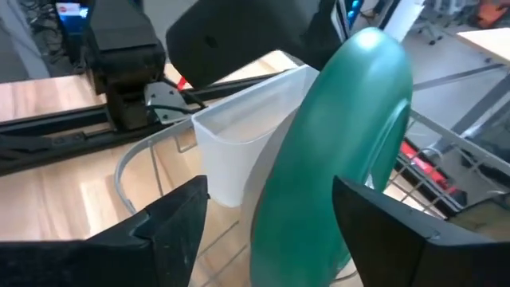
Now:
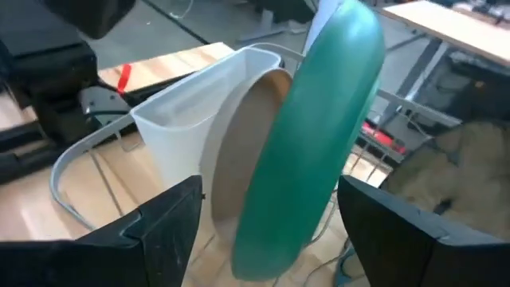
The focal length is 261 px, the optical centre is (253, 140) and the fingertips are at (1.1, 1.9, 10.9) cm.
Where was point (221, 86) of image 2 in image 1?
[277, 100]
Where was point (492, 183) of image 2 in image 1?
out of view
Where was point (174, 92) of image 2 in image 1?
[232, 103]
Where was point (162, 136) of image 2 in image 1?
[216, 147]
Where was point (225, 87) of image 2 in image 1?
[280, 102]
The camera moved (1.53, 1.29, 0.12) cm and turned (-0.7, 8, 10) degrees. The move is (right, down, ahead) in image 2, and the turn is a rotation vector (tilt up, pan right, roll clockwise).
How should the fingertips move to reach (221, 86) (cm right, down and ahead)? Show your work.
In image 1: (277, 100)
Lens distortion: small
Corrected for the turn = (277, 100) rotated by (0.7, -8, -10) degrees = (233, 96)
Parallax in x = 233 − 221 = 12 px
Pixels from centre = 233 − 253 = -20 px
Depth = (focal length × move right − pixels from centre × move ahead) / parallax = (261 × 1.53 − (-20) × 0.12) / 12 = (399.33 − (-2.4)) / 12 = 401.73 / 12 = 33.5 cm
Right of the camera = (x − centre x) × depth / focal length = (221 − 253) × 33.5 / 261 = -4.1 cm
Down from the camera = (y − centre y) × depth / focal length = (86 − 140) × 33.5 / 261 = -6.9 cm
Offset = (right, down, depth) − fingertips = (-4.1, -6.9, 33.5) − (1.1, 1.9, 10.9) = (-5.2, -8.8, 22.6) cm
Between the fingers? no
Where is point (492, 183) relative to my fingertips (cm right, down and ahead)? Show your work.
In image 1: out of view, so can't triangulate
Estimated depth ≈ 18.1 cm
Right of the camera ≈ 16.9 cm
Down from the camera ≈ 3.1 cm
Offset = (right, down, depth) − fingertips = (16.9, 3.1, 18.1) − (1.1, 1.9, 10.9) = (15.8, 1.2, 7.2) cm
Between the fingers? no
